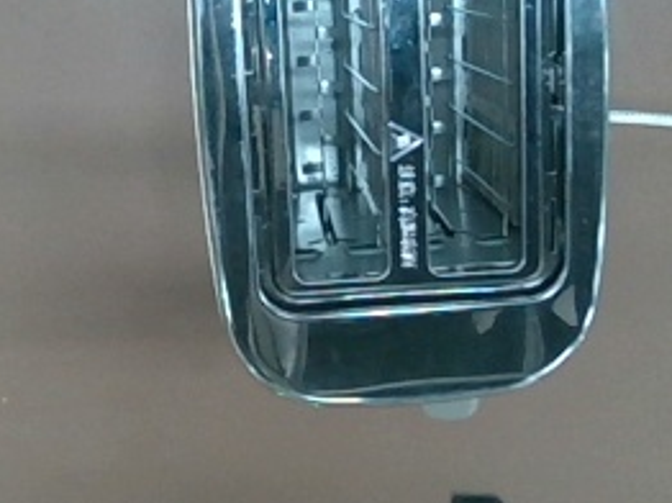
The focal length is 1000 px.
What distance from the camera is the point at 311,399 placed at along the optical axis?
0.402m

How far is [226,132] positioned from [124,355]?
254 millimetres

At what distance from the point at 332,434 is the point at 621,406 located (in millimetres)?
174

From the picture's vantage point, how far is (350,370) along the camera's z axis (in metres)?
0.399

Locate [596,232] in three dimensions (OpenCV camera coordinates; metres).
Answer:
(0.100, -0.008, 0.397)

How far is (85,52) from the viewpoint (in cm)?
53.4

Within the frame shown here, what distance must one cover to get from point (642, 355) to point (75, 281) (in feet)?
1.105

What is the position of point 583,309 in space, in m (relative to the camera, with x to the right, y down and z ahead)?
(0.096, 0.022, 0.405)

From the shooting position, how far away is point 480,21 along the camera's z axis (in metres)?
0.428

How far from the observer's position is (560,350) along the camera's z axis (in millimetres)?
408

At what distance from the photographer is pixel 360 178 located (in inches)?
15.91

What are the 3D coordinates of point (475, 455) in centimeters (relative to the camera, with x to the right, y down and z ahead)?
(8.2, 12.1, 62.4)

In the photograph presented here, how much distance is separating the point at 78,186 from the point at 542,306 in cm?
28.0

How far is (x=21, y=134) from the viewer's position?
1.783 ft

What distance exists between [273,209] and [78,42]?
0.710ft

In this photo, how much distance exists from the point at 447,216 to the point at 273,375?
126 millimetres

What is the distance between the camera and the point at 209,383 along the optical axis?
59.5 cm

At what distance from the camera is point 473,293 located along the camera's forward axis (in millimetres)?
396
